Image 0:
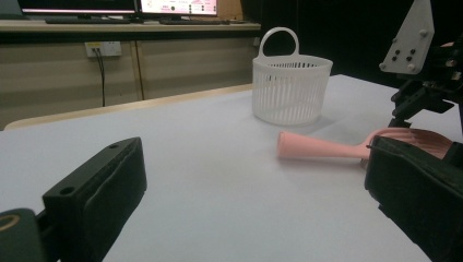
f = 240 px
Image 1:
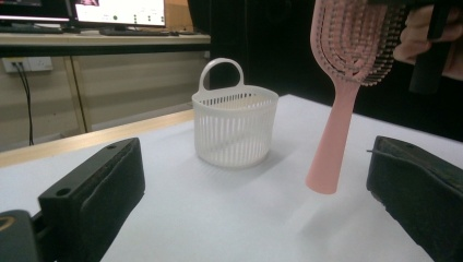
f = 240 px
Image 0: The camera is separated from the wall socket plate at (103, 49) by 125.7 cm.
